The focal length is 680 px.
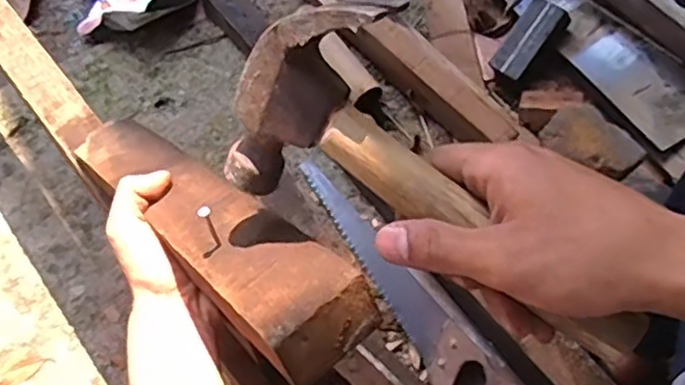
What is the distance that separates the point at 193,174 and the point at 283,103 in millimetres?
167

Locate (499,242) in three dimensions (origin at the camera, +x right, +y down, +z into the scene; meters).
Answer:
(0.064, 0.020, 0.277)

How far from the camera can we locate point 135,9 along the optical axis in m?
0.97

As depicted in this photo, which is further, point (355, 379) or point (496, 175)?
point (355, 379)

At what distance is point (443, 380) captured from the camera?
32.00 inches

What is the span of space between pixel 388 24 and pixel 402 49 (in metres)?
0.06

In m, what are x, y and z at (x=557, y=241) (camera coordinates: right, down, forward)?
(0.086, 0.020, 0.270)

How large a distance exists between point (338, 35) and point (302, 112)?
2.410ft

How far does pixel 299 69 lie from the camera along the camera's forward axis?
12.56 inches

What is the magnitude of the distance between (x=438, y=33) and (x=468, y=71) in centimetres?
8.7

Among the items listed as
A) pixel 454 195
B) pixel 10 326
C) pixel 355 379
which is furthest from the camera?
pixel 10 326

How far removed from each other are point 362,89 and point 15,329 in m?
0.55

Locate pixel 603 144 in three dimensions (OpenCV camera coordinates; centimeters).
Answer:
(33.0, -6.1, 86.1)

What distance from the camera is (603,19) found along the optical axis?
3.200 feet

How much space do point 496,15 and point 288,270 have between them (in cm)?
78.8

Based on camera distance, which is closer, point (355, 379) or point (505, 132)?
point (355, 379)

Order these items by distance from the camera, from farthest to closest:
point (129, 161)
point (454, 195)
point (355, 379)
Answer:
1. point (355, 379)
2. point (129, 161)
3. point (454, 195)

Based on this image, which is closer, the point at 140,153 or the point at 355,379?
the point at 140,153

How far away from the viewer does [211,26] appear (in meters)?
1.05

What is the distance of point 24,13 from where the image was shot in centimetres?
109.8

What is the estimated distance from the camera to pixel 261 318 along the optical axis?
0.33 meters

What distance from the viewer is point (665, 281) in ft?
0.86

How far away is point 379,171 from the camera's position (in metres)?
0.32
